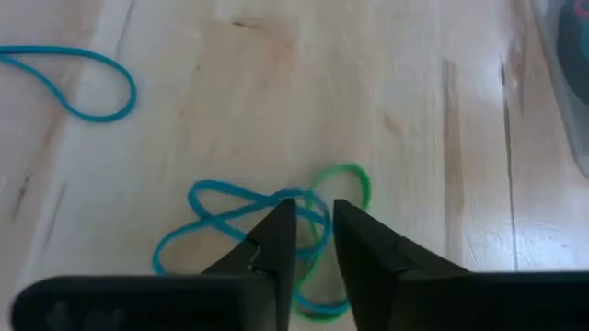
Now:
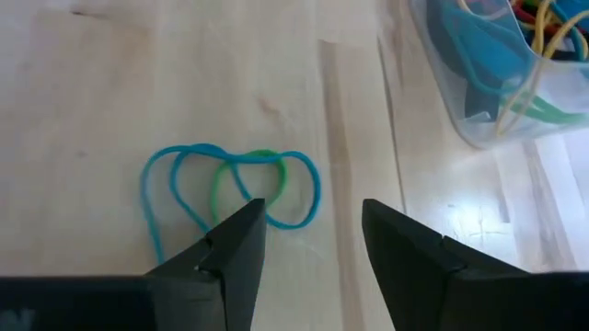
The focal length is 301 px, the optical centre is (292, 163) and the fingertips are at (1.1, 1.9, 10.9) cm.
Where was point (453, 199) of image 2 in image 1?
[569, 238]
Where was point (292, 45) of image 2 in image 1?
[416, 62]
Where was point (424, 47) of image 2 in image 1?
[549, 69]
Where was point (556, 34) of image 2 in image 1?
out of view
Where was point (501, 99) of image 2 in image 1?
out of view
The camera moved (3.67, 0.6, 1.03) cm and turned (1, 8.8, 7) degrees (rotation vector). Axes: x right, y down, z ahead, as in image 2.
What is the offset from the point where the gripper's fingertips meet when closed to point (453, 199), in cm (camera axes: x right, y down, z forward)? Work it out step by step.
In image 1: (569, 238)
Lens distortion: small
With the camera's turn undone = (569, 238) rotated by (-1, -8.8, -7) degrees = (501, 207)
Parallax in x = 501 - 453 = 48 px
Pixels from centre = 501 - 292 = 209 px
Depth = (focal length * move right - pixels from centre * move ahead) / parallax = (301 * 3.67 - 209 * 1.03) / 48 = (1104.67 - 215.27) / 48 = 889.4 / 48 = 18.5 cm
Right of the camera ~ 10.1 cm
Down from the camera ~ 2.2 cm
Offset = (right, down, depth) - fingertips = (10.1, 2.2, 18.5) - (1.1, 1.9, 10.9) = (9.0, 0.3, 7.6) cm
Is that point where the fingertips would close? no
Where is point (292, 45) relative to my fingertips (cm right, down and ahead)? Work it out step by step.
In image 1: (416, 62)
Lens distortion: small
With the camera's turn undone = (416, 62) rotated by (-1, -8.8, -7) degrees = (352, 61)
Parallax in x = 352 - 292 = 60 px
Pixels from centre = 352 - 292 = 60 px
Depth = (focal length * move right - pixels from centre * move ahead) / parallax = (301 * 3.67 - 60 * 1.03) / 60 = (1104.67 - 61.8) / 60 = 1042.87 / 60 = 17.4 cm
Right of the camera = (x - centre x) * depth / focal length = (292 - 292) * 17.4 / 301 = 0.0 cm
Down from the camera = (y - centre y) * depth / focal length = (45 - 163) * 17.4 / 301 = -6.8 cm
Offset = (right, down, depth) - fingertips = (0.0, -6.8, 17.4) - (1.1, 1.9, 10.9) = (-1.1, -8.7, 6.5) cm
Is that point where the fingertips would close? no
